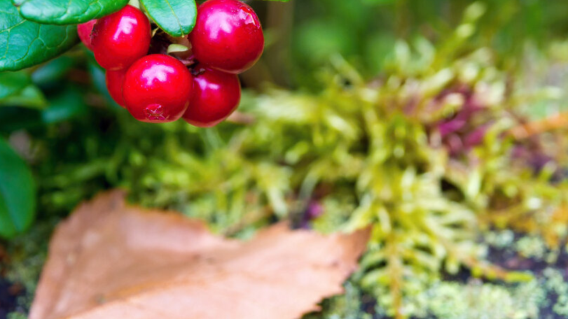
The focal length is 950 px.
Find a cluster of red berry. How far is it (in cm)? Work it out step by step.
Pixel: (182, 74)
Edges: (100, 66), (260, 55)
Apparent size = √((260 - 100)² + (66 - 55)²) = 160 px
Physical size ≈ 1.6 cm
Distance from the camera = focal length · physical size / apparent size = 950 · 1.6 / 160 = 9.5 cm
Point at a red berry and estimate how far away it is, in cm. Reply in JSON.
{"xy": [227, 35], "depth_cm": 9.3}
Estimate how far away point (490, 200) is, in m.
0.14
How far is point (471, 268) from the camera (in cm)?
12.2
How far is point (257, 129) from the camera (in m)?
0.14
